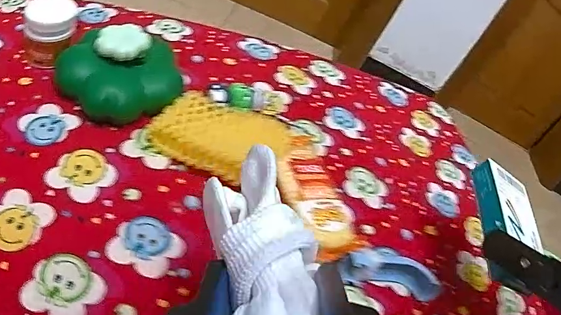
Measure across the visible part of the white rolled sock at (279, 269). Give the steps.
Real span ≈ 2.8 cm
Edge pixels: (228, 273), (319, 266)
Span in pixels = √((319 - 228)² + (273 - 266)²) = 91 px
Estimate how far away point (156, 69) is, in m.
0.27
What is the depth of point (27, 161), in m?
0.20
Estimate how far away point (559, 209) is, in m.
1.78
